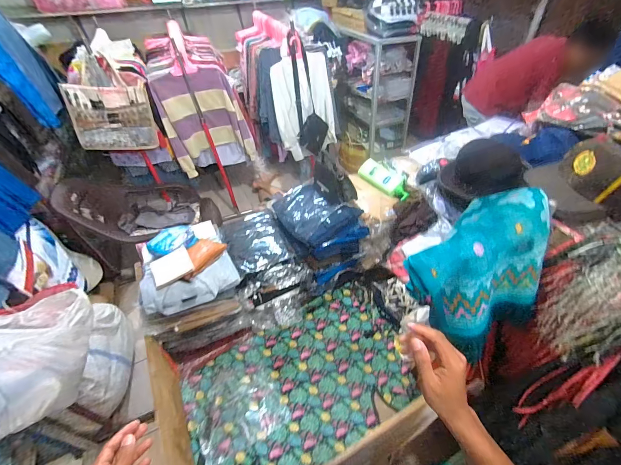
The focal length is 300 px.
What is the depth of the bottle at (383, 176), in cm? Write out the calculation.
Edges: (359, 167), (408, 194)
Physical span ~ 20.6 cm
Span in the image = sqrt((408 - 359)**2 + (194 - 167)**2) = 56 px
Depth = focal length * physical span / span in the image = 300 * 20.6 / 56 = 110.4 cm
